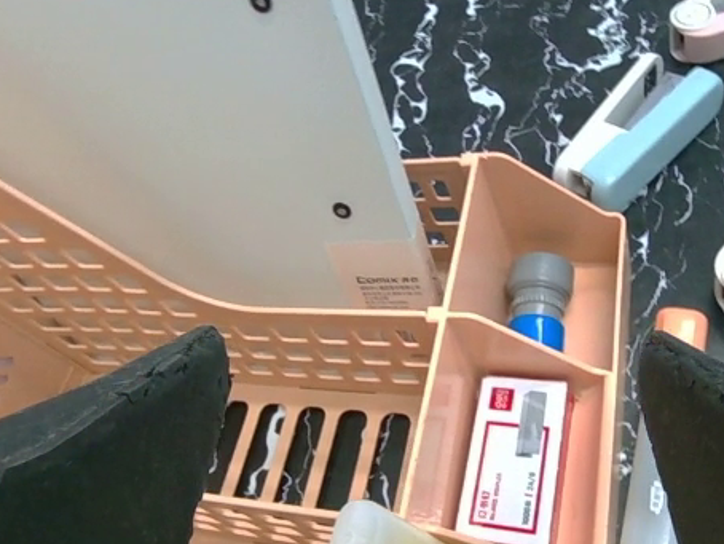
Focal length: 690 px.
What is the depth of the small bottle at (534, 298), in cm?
32.7
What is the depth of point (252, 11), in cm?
22.8
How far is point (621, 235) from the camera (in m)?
0.320
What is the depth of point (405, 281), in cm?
29.7
